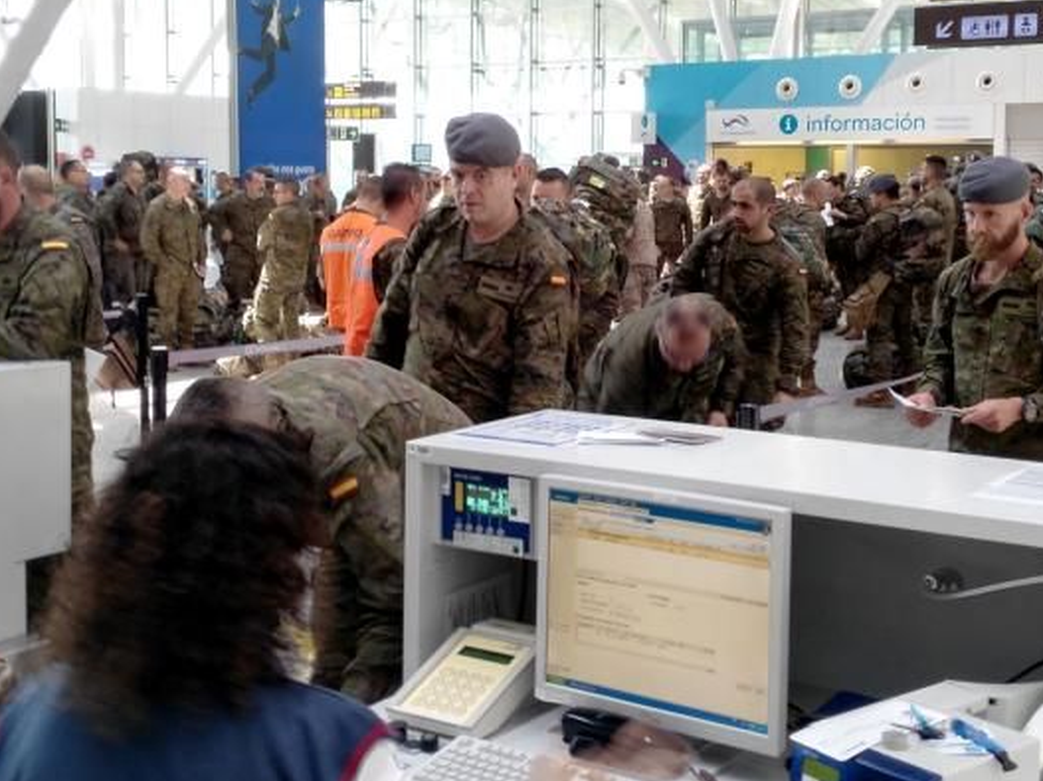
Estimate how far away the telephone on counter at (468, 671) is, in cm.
220.1
